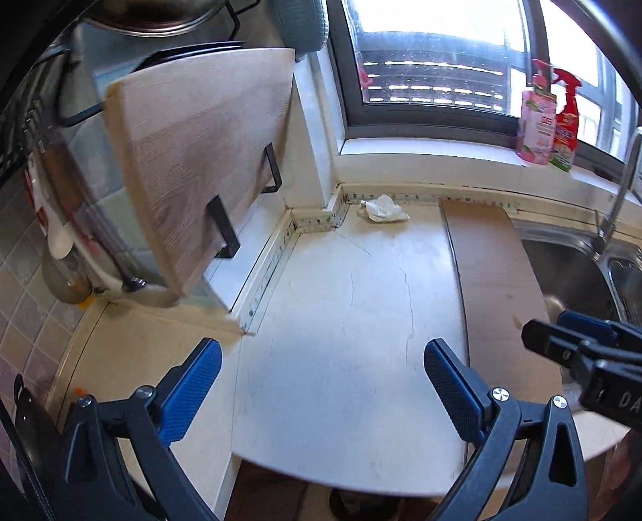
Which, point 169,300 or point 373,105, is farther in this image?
point 373,105

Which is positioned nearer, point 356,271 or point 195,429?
point 195,429

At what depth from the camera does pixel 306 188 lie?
0.472 m

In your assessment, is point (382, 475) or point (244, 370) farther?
point (244, 370)

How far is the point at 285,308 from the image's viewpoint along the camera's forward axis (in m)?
0.397

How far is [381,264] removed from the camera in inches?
16.47

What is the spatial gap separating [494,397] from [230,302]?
0.358 meters

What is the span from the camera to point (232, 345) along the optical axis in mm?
367

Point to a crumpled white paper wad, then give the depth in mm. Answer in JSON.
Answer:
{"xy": [383, 209], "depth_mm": 477}

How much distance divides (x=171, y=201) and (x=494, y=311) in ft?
1.375

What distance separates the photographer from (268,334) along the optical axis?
14.56 inches

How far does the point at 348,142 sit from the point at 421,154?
0.615 ft

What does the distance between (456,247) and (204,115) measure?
0.425 metres

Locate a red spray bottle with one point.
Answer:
(566, 120)

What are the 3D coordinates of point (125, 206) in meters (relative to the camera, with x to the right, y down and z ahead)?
(-0.230, -0.079, 0.221)

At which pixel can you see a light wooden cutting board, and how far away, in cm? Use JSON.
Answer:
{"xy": [201, 160], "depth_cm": 18.7}

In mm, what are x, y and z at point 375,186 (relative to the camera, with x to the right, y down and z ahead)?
(128, -193, 530)

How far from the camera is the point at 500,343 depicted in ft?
0.874

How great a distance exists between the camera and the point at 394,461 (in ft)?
0.699

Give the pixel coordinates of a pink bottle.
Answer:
[536, 128]

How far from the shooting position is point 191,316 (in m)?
0.388
